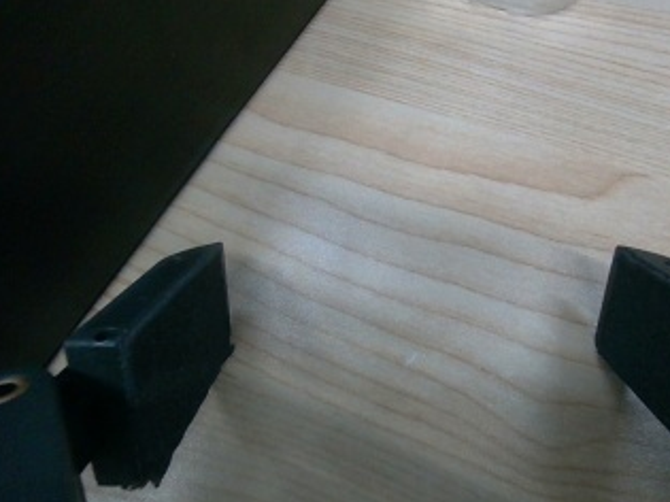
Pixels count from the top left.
**Question:** The tray wall near (45, 132) — depth? Round it. Tell me briefly.
**Answer:** Estimated at 0.08 meters.

**Question:** What is the distance between the tray wall near (45, 132) and the surface at (86, 394), measured point to point? Round it. Answer in a sentence.
**Answer:** I'd say 0.05 meters.

**Question:** How much distance separates the camera from the surface at (58, 94)? Round it. Tell me briefly.
**Answer:** Maybe 0.08 meters.

**Question:** What distance separates the surface at (335, 194) from the camera? Round it. Answer in a sentence.
**Answer:** The camera is 0.12 meters from the surface at (335, 194).

